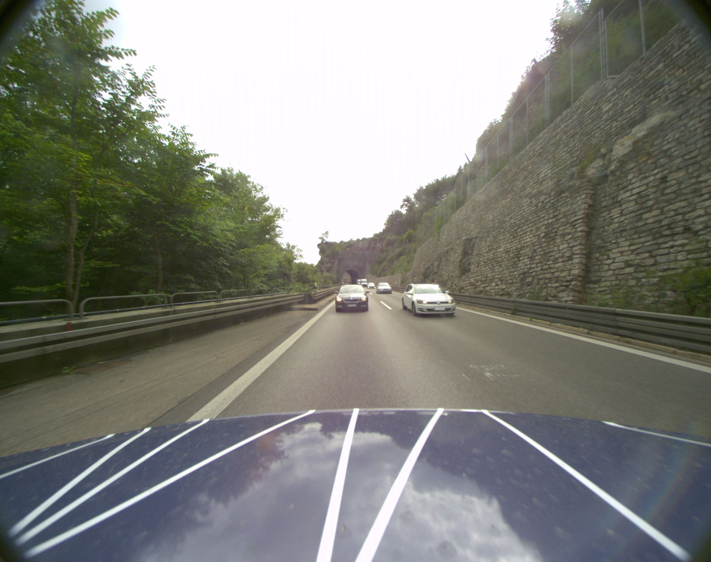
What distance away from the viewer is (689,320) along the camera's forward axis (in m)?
5.46

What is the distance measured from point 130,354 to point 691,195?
13.5 meters

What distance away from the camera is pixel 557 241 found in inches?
367

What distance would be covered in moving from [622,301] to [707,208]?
259 centimetres

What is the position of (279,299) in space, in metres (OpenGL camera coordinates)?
(-4.05, -0.82, -13.15)

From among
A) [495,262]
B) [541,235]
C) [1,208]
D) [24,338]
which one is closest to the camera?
[24,338]

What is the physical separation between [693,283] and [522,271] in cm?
562

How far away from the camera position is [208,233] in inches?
464

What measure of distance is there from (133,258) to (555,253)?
1744cm

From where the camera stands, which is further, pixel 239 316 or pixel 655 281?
pixel 239 316

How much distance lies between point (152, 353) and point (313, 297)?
409 inches

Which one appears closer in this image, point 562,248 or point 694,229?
point 694,229

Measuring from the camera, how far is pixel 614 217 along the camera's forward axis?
768 cm

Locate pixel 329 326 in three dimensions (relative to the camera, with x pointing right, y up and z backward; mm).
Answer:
(-1050, -1641, -9510)

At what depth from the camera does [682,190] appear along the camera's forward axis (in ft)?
19.9

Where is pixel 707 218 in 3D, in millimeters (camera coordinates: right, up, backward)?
(7758, 1452, -5526)

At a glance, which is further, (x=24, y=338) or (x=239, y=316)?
(x=239, y=316)

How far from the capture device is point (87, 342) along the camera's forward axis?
4632 mm

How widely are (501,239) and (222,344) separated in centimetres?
1352

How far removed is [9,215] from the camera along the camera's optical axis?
693 cm

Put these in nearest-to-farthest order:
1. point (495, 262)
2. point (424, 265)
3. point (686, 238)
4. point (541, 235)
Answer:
point (686, 238) → point (541, 235) → point (495, 262) → point (424, 265)

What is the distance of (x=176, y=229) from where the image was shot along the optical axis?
10.1 meters

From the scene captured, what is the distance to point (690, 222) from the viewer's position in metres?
5.81
